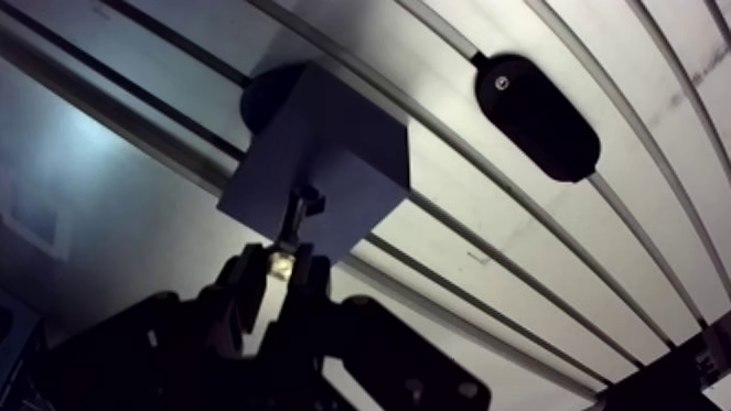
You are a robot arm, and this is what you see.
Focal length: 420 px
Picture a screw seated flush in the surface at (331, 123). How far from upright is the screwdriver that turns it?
89°.

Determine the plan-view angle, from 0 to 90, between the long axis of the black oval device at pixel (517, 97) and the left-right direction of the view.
37°.

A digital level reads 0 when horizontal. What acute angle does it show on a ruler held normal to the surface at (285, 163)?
89°.

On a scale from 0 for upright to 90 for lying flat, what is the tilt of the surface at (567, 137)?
80°.

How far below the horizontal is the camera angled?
52°.

